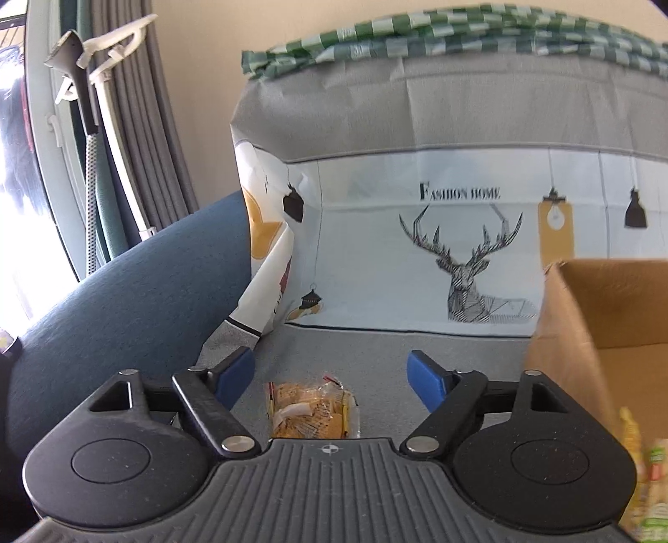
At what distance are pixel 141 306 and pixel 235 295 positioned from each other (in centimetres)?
11.6

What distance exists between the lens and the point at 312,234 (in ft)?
1.68

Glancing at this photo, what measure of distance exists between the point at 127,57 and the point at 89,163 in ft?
1.25

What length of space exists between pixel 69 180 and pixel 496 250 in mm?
1119

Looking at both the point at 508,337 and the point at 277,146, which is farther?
the point at 277,146

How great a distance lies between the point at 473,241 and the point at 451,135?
167 millimetres

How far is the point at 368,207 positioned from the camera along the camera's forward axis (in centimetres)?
49.0

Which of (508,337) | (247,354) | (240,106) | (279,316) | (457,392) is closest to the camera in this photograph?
(457,392)

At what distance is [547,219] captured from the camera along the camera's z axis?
1.245ft

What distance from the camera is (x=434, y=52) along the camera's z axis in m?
0.38

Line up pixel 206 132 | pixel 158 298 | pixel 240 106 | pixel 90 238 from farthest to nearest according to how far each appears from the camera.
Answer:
1. pixel 206 132
2. pixel 90 238
3. pixel 240 106
4. pixel 158 298

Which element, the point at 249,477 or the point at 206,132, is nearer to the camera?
the point at 249,477

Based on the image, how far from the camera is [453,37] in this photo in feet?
1.15

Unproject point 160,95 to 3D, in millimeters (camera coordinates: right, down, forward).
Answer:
(-503, -548, 711)

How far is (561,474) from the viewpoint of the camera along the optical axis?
40 millimetres

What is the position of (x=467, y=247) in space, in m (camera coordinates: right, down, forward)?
(0.204, -0.048, 0.432)

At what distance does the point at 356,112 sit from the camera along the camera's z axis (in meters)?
0.45

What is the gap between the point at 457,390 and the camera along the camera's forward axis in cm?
7.9

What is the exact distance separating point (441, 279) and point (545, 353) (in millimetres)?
232

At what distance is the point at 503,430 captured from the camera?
57 millimetres

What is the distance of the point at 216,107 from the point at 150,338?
732 mm

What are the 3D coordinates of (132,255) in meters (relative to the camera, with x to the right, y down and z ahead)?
(-0.234, -0.030, 0.318)

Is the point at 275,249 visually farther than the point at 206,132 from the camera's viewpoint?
No
